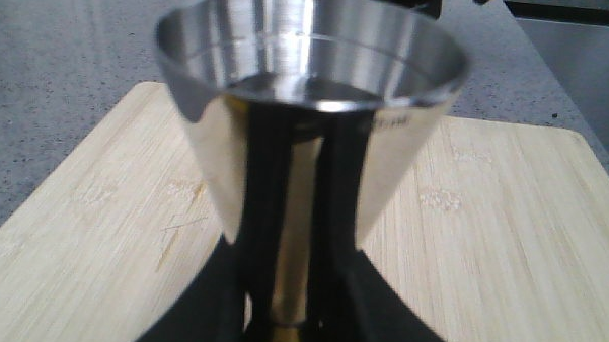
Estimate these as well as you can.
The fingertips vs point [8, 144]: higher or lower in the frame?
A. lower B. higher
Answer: A
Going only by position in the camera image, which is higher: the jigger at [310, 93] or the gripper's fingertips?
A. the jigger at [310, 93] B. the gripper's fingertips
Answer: A
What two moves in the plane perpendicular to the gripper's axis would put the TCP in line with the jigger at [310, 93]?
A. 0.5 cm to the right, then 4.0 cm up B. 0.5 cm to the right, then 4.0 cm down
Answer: A
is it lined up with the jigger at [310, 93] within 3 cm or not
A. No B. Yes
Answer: A
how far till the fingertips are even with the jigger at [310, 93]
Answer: 0.5 cm.
